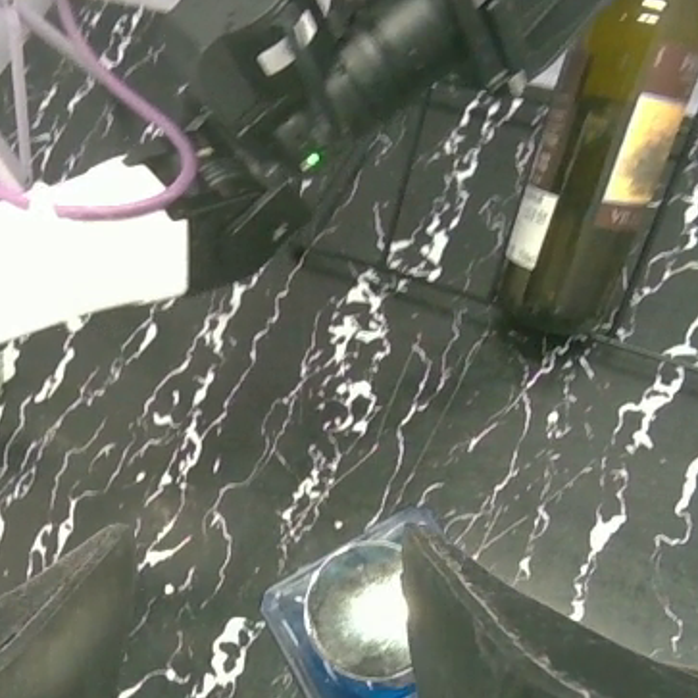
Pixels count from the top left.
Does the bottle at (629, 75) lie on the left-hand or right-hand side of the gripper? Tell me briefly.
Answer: The bottle at (629, 75) is positioned to the gripper's right.
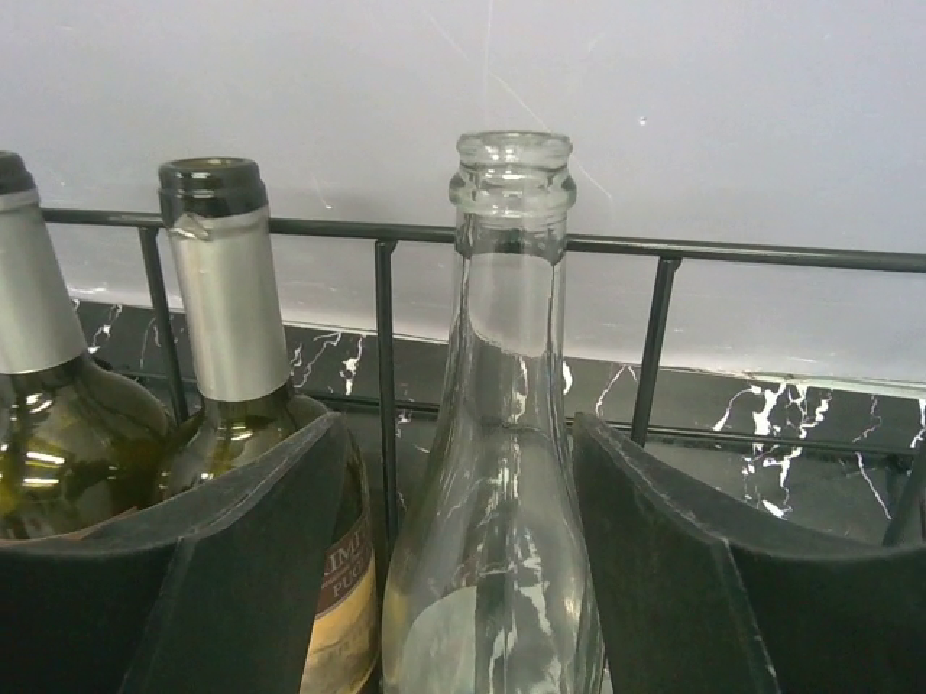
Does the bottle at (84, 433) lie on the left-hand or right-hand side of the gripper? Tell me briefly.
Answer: The bottle at (84, 433) is positioned to the gripper's left.
